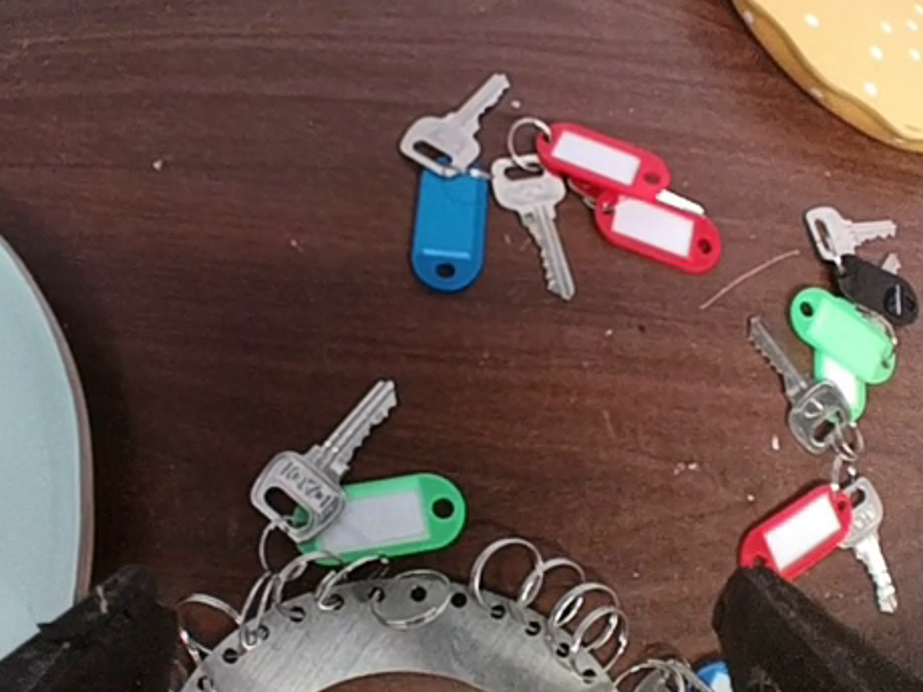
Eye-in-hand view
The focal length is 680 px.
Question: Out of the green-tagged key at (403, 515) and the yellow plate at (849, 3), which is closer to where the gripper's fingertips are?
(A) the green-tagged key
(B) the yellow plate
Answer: (A) the green-tagged key

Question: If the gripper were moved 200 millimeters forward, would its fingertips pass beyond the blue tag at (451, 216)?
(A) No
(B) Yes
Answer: (B) Yes

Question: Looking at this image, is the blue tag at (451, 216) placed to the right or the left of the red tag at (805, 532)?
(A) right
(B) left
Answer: (B) left

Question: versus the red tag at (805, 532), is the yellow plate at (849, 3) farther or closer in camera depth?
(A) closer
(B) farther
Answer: (B) farther

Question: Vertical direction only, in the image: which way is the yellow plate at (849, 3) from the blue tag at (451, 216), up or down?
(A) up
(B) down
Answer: (A) up

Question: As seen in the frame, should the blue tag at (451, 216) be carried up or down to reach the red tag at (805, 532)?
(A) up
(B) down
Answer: (B) down

